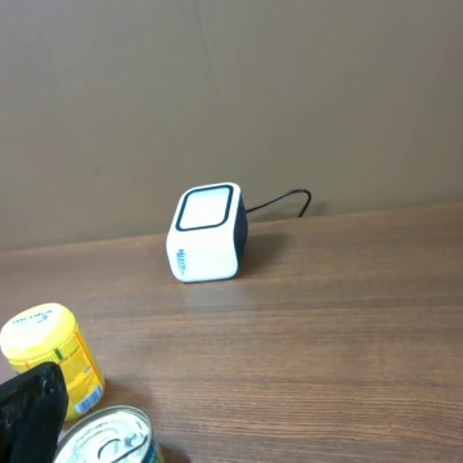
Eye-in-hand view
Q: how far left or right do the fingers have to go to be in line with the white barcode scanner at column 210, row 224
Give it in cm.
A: 7 cm to the left
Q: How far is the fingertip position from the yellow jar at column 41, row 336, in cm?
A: 30 cm
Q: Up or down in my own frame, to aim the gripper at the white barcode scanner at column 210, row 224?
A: down
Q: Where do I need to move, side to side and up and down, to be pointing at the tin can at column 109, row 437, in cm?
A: 11 cm to the left, then 19 cm down
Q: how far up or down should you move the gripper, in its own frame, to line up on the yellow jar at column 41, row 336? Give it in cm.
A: 14 cm down
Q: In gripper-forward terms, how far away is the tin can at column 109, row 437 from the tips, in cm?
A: 13 cm
